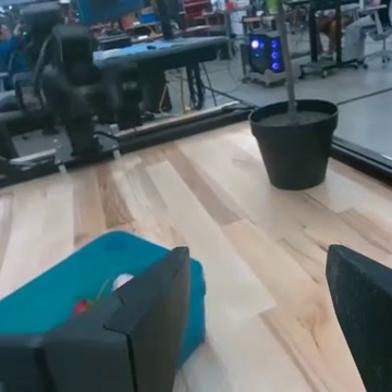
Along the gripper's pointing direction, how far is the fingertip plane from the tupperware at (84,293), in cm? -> 17.2 cm
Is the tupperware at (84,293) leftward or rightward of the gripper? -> left
